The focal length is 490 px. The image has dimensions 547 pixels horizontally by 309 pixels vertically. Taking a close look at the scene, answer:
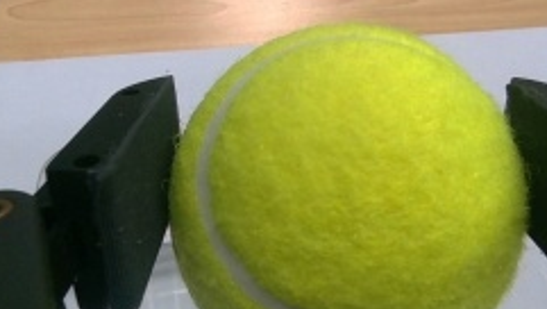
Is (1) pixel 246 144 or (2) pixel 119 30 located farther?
(2) pixel 119 30

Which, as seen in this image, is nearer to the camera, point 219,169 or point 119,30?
point 219,169

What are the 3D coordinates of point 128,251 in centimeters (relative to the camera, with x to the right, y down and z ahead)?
(-2.3, 1.6, 8.2)

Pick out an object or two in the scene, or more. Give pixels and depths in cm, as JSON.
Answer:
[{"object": "tennis ball", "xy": [348, 203], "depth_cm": 6.0}]

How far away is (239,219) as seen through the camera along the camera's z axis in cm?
6.4

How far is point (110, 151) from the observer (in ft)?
0.262

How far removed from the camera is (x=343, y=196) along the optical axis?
6.0cm

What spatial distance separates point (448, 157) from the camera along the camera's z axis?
0.206 ft

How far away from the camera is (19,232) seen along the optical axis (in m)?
0.070

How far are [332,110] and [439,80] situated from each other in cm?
1.7

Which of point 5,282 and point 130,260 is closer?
point 5,282

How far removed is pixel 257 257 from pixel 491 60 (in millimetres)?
294

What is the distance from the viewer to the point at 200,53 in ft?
0.957

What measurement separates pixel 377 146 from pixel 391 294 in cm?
1.9

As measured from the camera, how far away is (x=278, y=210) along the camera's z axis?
62 millimetres

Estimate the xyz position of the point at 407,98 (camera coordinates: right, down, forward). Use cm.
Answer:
(1.8, -0.7, 6.4)

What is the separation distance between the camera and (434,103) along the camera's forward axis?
65 millimetres

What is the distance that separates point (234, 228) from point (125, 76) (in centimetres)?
23.3
